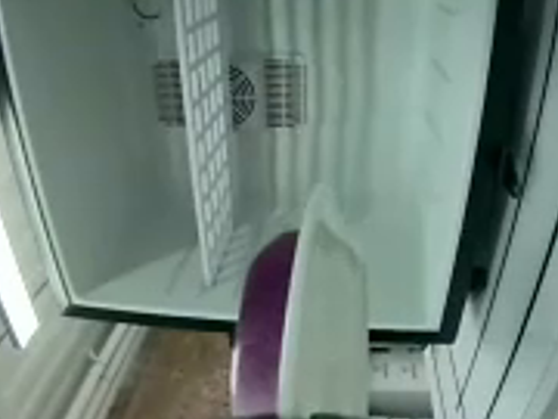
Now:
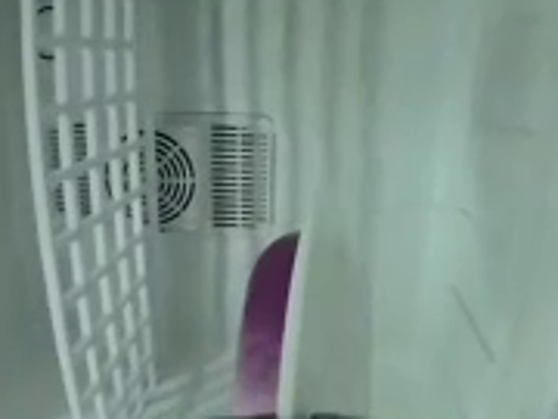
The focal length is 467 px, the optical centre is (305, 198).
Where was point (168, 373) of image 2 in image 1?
[240, 223]
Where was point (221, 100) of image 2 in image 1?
[271, 44]
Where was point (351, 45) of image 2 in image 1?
[355, 6]
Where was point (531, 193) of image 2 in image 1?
[450, 108]
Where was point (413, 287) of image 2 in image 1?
[398, 162]
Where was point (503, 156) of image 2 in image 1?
[442, 85]
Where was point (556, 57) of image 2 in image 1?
[461, 37]
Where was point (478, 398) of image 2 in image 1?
[429, 225]
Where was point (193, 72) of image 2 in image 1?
[251, 26]
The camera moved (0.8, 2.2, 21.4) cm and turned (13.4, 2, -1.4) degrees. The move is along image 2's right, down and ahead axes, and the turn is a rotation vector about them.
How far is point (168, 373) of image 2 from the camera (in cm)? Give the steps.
Match in image 1: (240, 223)
Lens distortion: too large to triangulate
Estimated depth: about 39.6 cm
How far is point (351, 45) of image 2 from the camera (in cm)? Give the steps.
Match in image 1: (355, 6)
Lens distortion: too large to triangulate
Estimated depth: about 35.1 cm
